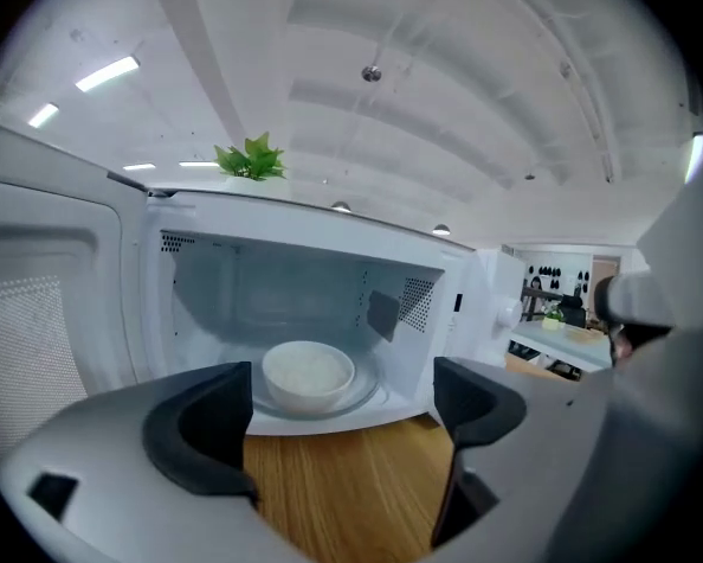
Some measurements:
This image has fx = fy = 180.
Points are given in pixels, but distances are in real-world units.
Based on this photo, what's the distance between the point at (458, 253) and the point at (187, 221)? Roughly is fine.
268 mm
Tell me how far into the scene the point at (187, 221) sits, measured from the camera. Roughly is fine.
104 mm
Distance of the point at (392, 172) from the lens? Roughly is fine.
4026 mm
Which is the closer of the two, the point at (458, 253) or the point at (473, 174)?
the point at (458, 253)
